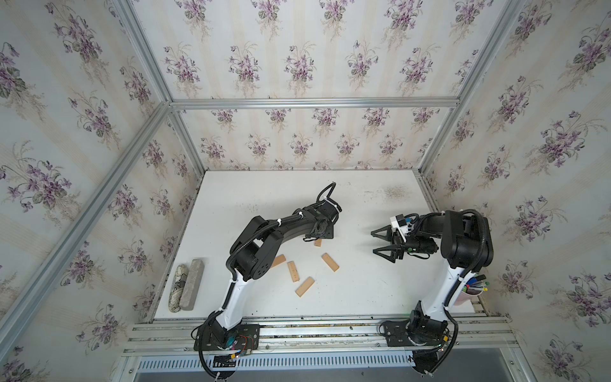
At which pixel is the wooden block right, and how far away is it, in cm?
(329, 260), 91.3 cm
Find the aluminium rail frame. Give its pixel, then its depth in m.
(475, 336), 0.754 m
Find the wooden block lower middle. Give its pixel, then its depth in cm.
(294, 274), 87.3 cm
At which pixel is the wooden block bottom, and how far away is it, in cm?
(301, 290), 83.7 cm
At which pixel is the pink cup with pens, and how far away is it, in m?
(474, 286), 0.768 m
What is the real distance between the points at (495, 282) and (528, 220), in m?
0.26
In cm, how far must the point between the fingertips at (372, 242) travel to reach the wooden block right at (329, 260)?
18.6
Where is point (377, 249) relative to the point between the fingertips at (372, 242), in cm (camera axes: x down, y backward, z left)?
1.5, 5.2, -0.3
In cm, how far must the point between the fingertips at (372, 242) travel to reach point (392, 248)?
8.8
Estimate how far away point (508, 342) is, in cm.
75.3
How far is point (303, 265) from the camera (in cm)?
90.2
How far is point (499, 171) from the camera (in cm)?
81.7
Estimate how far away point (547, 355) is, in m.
0.66
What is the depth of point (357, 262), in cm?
91.2
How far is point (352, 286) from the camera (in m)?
0.86
